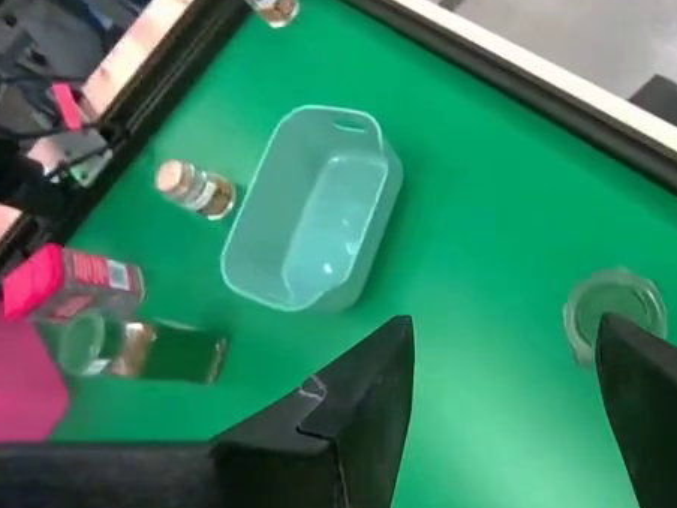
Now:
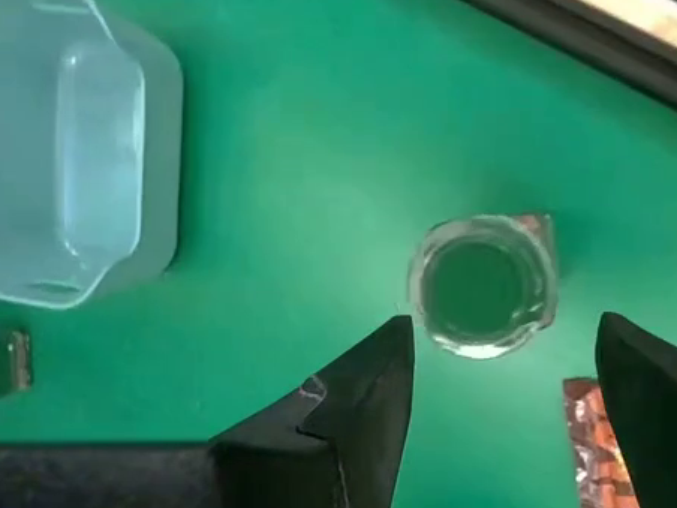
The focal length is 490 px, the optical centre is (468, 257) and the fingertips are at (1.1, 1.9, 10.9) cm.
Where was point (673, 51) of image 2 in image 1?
out of view
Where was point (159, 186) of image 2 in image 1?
[370, 246]
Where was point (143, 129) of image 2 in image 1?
[376, 205]
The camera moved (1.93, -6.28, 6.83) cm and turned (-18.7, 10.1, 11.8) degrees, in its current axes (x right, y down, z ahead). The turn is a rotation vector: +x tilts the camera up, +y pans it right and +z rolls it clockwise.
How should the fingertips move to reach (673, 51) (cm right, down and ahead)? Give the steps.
Same point in image 1: out of view, so can't triangulate
Estimated depth ≈ 21.6 cm
Right of the camera = (x - centre x) × depth / focal length = (673 - 468) × 21.6 / 490 = 9.0 cm
Down from the camera = (y - centre y) × depth / focal length = (51 - 257) × 21.6 / 490 = -9.1 cm
From the fingertips = (right, down, depth) - fingertips = (9.0, -9.1, 21.6) - (1.1, 1.9, 10.9) = (7.9, -11.0, 10.7) cm
If I closed now, would that point be between the fingertips? no
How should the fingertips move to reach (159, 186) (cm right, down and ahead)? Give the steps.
Same point in image 1: (370, 246)
Lens distortion: small
Without the rotation = (370, 246) rotated by (18.7, -10.1, -11.8) degrees = (249, 107)
Parallax in x = 249 - 159 = 90 px
Pixels from centre = 249 - 468 = -219 px
Depth = (focal length × move right - pixels from centre × move ahead) / parallax = (490 × 1.93 - (-219) × 6.83) / 90 = (945.7 - (-1495.77)) / 90 = 2441.47 / 90 = 27.1 cm
Right of the camera ≈ -17.3 cm
Down from the camera ≈ -4.0 cm
From the fingertips = (right, down, depth) - fingertips = (-17.3, -4.0, 27.1) - (1.1, 1.9, 10.9) = (-18.4, -5.9, 16.2) cm
If I closed now, would that point be between the fingertips? no
